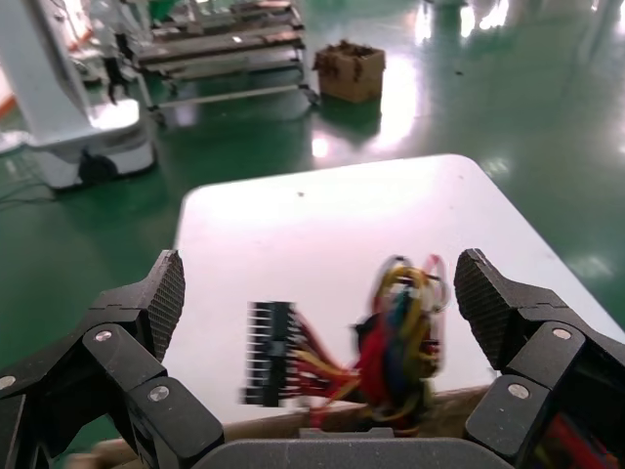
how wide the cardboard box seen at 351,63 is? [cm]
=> about 47.6 centimetres
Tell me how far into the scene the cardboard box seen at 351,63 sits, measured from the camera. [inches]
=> about 104.9 inches
